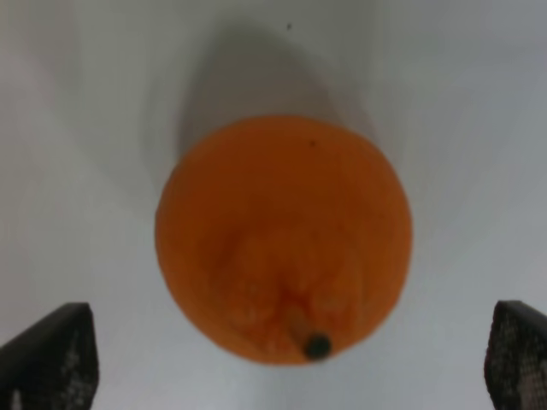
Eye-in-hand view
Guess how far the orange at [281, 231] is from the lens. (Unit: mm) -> Approx. 137mm
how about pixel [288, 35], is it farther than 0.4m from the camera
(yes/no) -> No
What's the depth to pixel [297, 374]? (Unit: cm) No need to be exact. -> Approx. 23cm
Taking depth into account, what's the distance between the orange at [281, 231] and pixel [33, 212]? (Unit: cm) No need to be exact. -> Approx. 12cm
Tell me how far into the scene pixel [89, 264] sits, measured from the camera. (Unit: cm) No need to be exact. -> Approx. 21cm
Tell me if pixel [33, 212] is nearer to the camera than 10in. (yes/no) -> Yes
